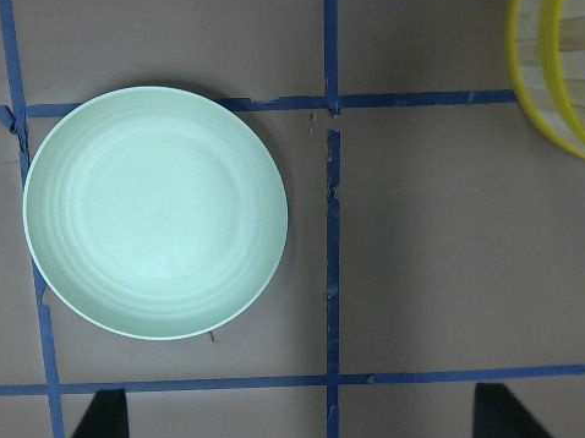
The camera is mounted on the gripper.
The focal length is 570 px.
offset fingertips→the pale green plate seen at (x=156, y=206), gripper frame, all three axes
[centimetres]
Left: 9.1cm, up: 1.9cm, forward: 29.2cm.
